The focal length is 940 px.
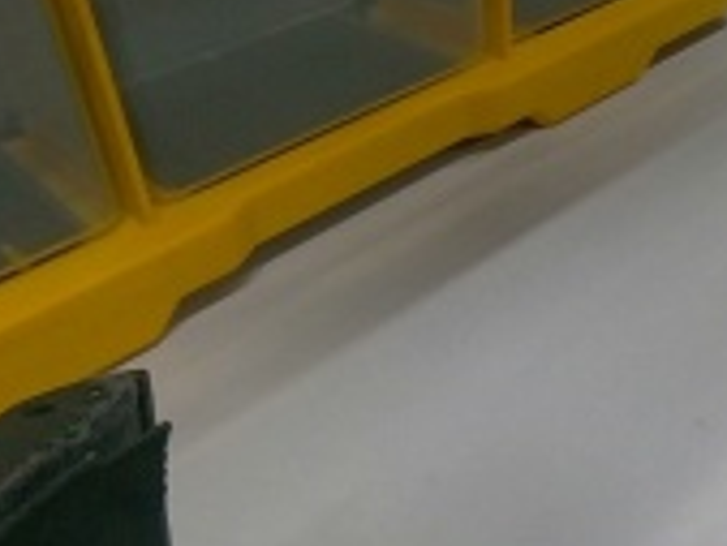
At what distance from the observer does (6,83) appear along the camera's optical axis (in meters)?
0.201

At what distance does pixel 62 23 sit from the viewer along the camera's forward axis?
0.663ft

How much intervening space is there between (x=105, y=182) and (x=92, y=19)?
0.120ft

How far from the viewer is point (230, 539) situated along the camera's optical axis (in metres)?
0.191

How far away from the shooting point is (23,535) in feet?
0.239

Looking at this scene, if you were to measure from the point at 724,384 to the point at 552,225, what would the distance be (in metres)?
0.077

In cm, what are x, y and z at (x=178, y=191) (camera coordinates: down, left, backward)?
(-1.9, 4.2, -23.4)

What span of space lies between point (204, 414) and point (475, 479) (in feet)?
0.214

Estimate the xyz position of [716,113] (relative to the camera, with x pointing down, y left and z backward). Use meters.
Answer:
(-0.054, -0.119, -0.306)

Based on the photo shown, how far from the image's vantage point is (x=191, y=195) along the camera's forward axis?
0.237m

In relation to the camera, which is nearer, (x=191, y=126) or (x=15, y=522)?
(x=15, y=522)

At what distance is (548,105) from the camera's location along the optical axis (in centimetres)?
29.6

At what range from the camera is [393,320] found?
0.240 meters

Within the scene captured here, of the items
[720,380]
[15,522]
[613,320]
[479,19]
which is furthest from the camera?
[479,19]

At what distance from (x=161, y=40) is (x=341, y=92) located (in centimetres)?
5.5

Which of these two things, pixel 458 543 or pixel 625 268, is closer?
pixel 458 543

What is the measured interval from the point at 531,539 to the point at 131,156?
12.1cm

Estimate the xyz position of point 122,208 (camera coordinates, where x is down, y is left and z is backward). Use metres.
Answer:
(-0.014, 0.053, -0.228)

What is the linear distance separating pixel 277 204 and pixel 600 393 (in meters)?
0.094

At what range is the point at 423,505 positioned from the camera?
19.2 cm

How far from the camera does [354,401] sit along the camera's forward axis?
8.58 inches

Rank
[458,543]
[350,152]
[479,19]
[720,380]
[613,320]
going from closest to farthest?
[458,543]
[720,380]
[613,320]
[350,152]
[479,19]
